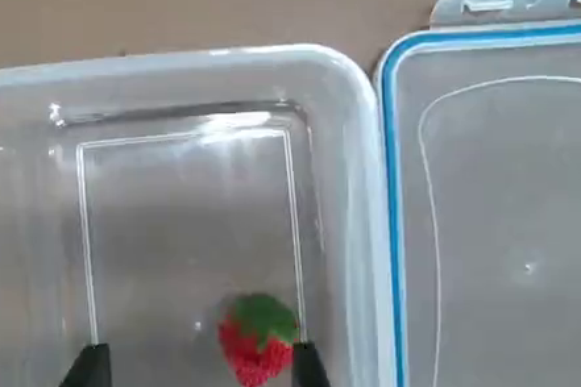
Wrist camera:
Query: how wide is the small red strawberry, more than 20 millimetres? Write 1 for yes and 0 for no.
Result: 1
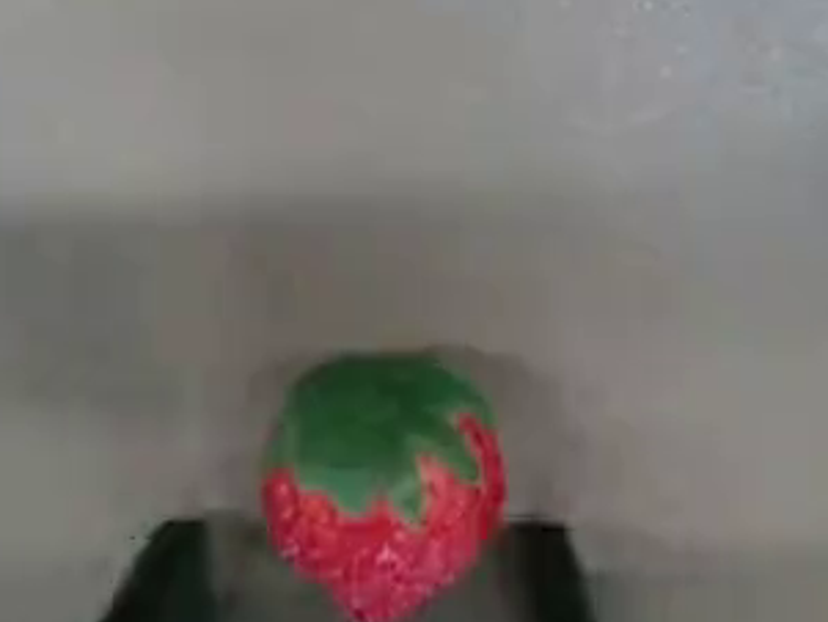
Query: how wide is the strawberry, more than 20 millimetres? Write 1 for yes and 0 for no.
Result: 1
